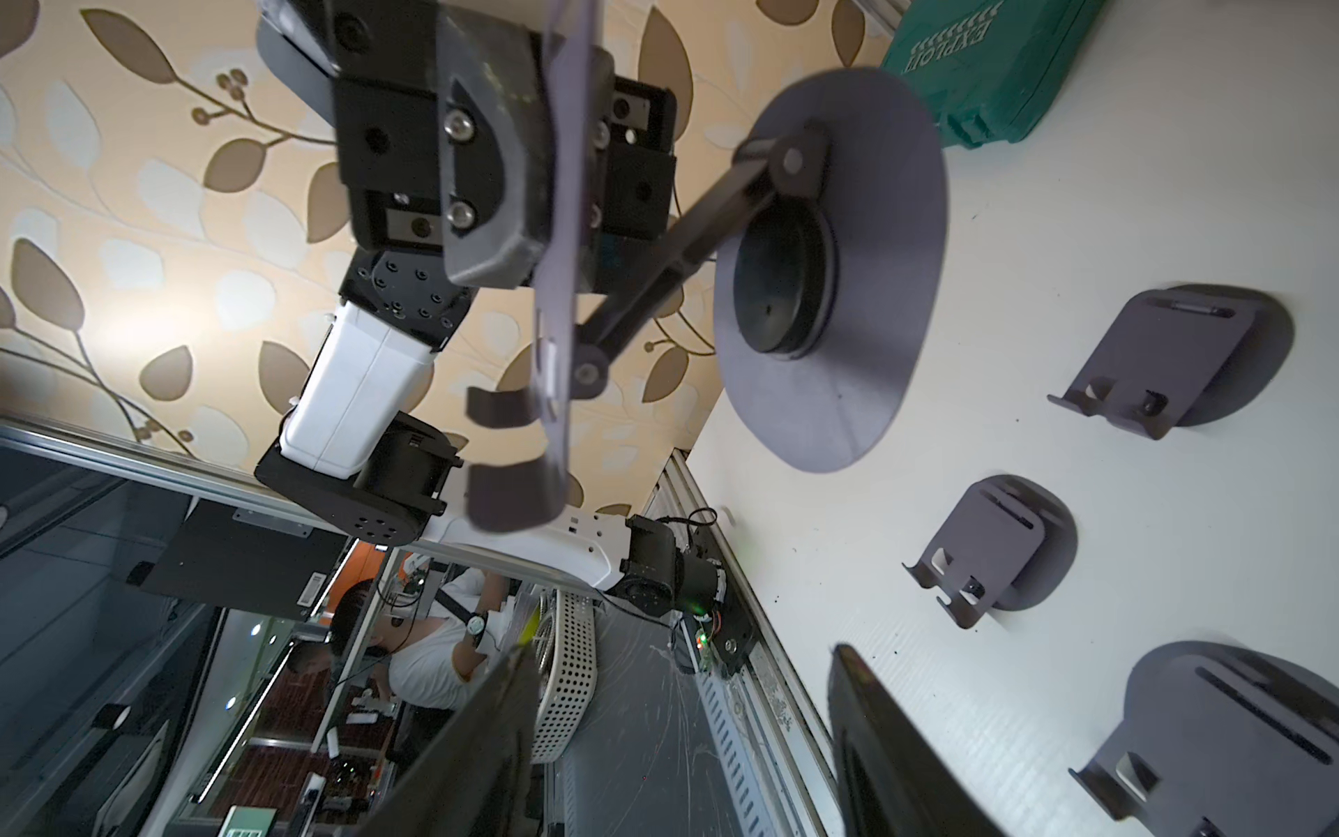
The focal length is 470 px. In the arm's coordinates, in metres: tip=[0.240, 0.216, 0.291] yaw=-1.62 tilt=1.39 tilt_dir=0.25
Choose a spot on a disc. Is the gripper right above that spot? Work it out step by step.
Disc: at (816, 399)
Going straight down, the gripper lands at: (1225, 795)
Offset right in the image ≈ 0.040 m (as if seen from straight overhead; perspective puts the point's pixel left of the landing spot)
Offset up in the image ≈ 0.045 m
Image right, in the arm's axes = (cos(yaw), sin(yaw)) = (cos(-1.62), sin(-1.62)) = (-0.049, -0.999)
Image up, in the arm's axes = (-sin(yaw), cos(yaw)) = (0.999, -0.049)
Move = offset right × image right + offset up × image up = 0.040 × (-0.049, -0.999) + 0.045 × (0.999, -0.049) = (0.043, -0.042) m
New position = tip + move = (0.240, 0.216) + (0.043, -0.042) = (0.283, 0.174) m
Length of the move = √(0.043² + (-0.042)²) = 0.060 m
Lined up (within 0.02 m)? 0.060 ≥ 0.02, so no
